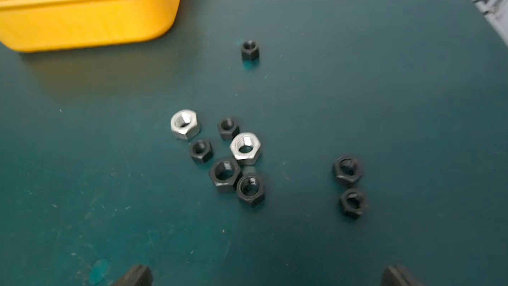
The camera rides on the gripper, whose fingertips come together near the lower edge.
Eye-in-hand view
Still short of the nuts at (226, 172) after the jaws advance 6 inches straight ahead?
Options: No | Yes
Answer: No
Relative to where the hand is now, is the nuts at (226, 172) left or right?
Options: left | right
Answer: left
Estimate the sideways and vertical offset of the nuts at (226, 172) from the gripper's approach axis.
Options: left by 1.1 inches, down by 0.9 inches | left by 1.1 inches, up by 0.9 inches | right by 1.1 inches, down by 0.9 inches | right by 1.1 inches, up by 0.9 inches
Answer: left by 1.1 inches, down by 0.9 inches
